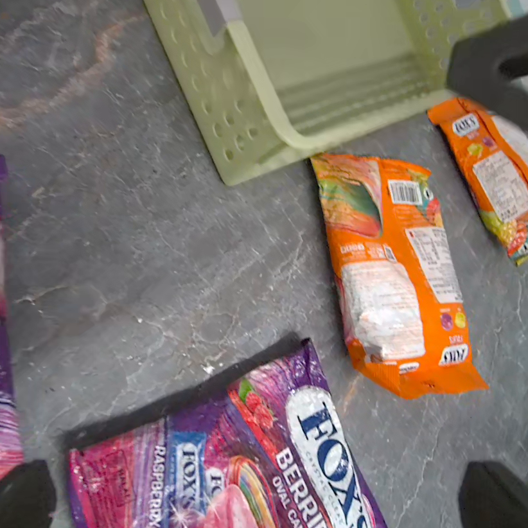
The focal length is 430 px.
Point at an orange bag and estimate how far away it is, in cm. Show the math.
Pixel: (399, 292)
Edge pixels: (362, 157), (424, 394)
Apparent span = √((424 − 362)² + (394 − 157)²) = 245 px
Actual span ≈ 17.1 cm
Depth = focal length × actual span ÷ apparent span = 430 × 17.1 ÷ 245 = 30.0 cm
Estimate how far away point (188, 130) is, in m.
0.275
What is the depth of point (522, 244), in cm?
40.6
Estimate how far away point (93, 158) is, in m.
0.239
